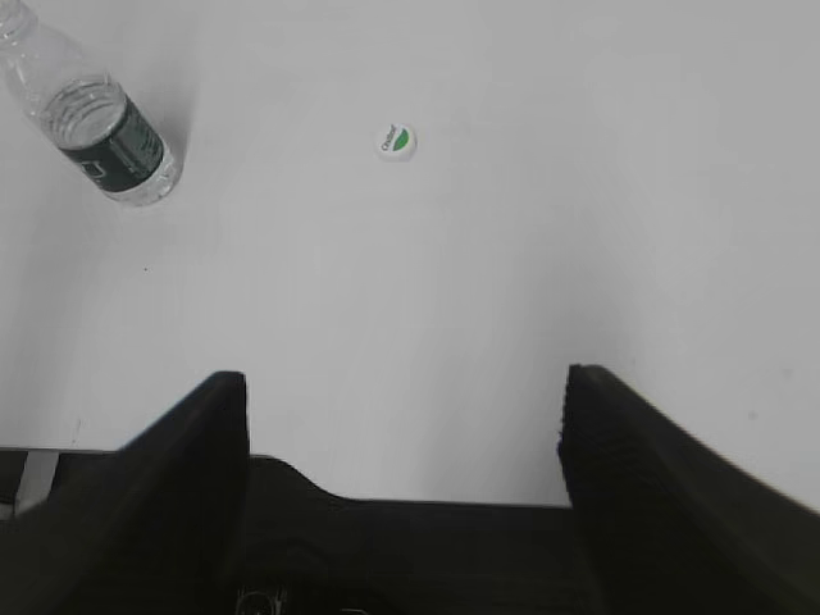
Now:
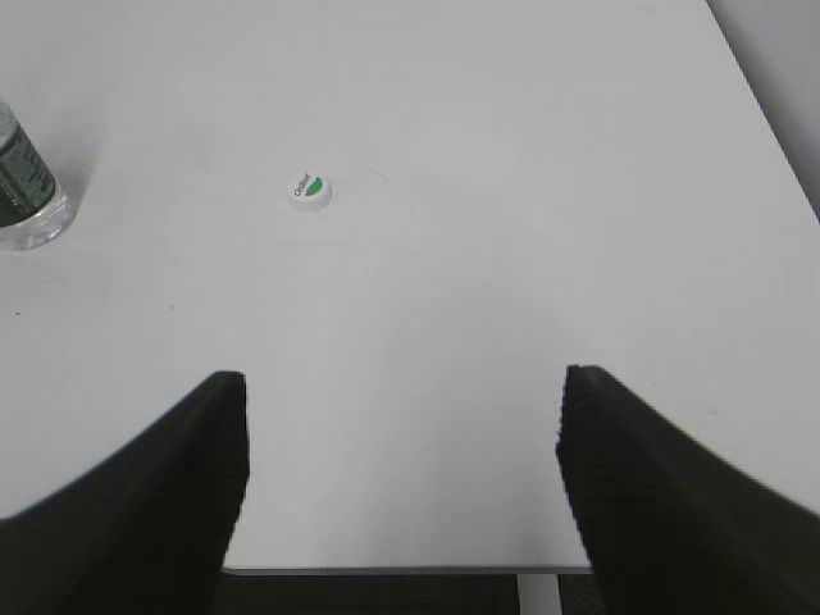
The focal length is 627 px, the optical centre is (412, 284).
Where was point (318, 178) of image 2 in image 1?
[404, 131]
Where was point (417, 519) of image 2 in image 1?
[500, 466]
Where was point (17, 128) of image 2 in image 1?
[127, 104]
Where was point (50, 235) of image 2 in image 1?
[163, 191]
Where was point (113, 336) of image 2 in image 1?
[229, 292]
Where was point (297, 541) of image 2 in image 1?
[399, 480]
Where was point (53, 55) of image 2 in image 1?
out of view
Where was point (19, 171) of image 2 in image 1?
[133, 142]
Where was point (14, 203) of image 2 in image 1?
[131, 170]
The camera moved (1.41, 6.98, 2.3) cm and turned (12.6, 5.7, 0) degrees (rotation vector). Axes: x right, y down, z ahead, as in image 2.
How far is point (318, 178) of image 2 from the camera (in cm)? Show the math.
Match in image 1: (404, 131)
Lens distortion: small
Without the rotation = (404, 131) rotated by (-12.6, -5.7, 0) degrees = (342, 271)
Parallax in y = 271 − 178 = 93 px
Pixels from centre = 271 − 284 = -13 px
Depth = (focal length × move down − pixels from centre × move ahead) / parallax = (627 × 6.98 − (-13) × 2.3) / 93 = (4376.46 − (-29.9)) / 93 = 4406.36 / 93 = 47.4 cm
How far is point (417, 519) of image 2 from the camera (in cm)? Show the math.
Match in image 1: (500, 466)
Lens distortion: small
Without the rotation = (500, 466) rotated by (-12.6, -5.7, 0) degrees = (442, 626)
Parallax in y = 626 − 519 = 107 px
Pixels from centre = 626 − 284 = 342 px
Depth = (focal length × move down − pixels from centre × move ahead) / parallax = (627 × 6.98 − 342 × 2.3) / 107 = (4376.46 − 786.6) / 107 = 3589.86 / 107 = 33.6 cm
